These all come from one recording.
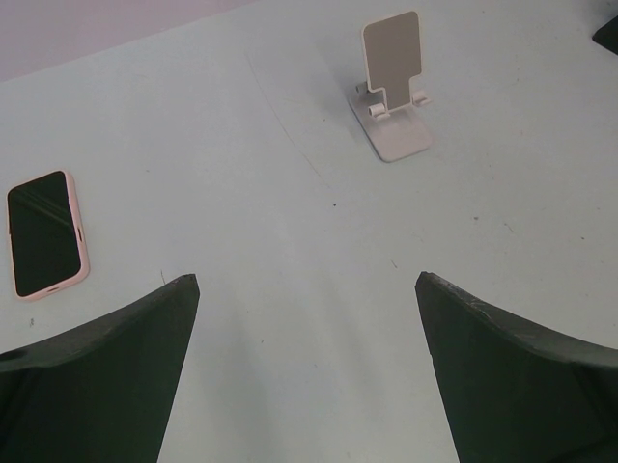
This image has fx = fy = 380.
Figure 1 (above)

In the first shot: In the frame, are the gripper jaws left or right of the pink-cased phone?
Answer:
right
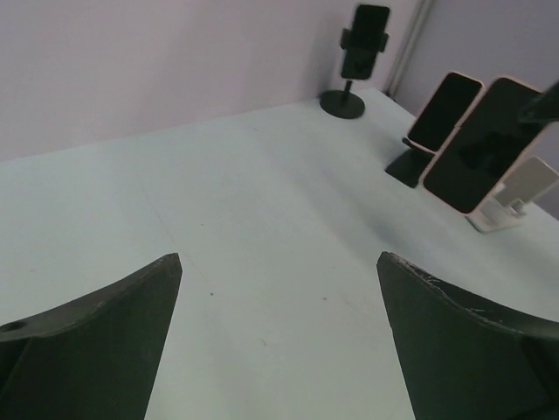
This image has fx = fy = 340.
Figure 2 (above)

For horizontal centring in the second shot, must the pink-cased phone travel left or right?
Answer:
left
